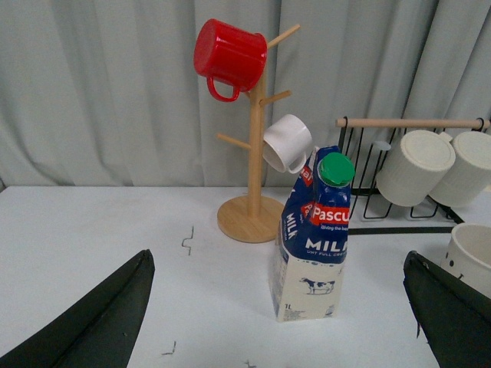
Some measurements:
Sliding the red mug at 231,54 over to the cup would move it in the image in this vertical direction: down.
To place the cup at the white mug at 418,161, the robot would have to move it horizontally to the right in the image.
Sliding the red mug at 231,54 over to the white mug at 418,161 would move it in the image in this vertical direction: down.
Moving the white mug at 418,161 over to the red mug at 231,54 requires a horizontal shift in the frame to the left.
